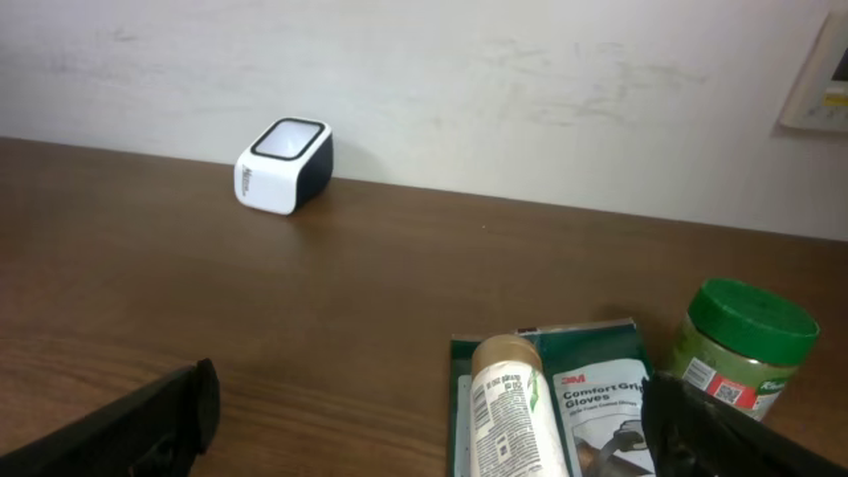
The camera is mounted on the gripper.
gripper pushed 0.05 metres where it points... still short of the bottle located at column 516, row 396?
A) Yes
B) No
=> A
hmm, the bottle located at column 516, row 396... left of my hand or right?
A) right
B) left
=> A
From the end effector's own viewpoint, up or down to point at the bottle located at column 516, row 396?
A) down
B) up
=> A
